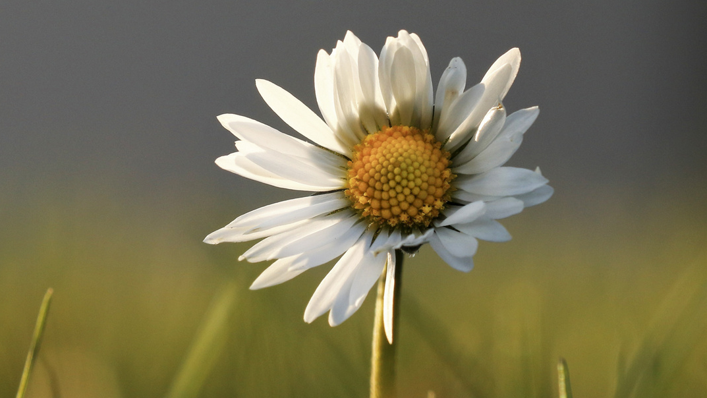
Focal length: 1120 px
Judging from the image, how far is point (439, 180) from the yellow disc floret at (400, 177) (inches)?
Approx. 0.1 in
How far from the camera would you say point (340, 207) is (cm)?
Approx. 8.1 cm
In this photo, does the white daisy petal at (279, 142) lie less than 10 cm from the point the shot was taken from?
Yes
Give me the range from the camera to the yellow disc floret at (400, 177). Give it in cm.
Approx. 7.8 cm
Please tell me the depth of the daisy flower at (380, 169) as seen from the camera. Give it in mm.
Approx. 78 mm
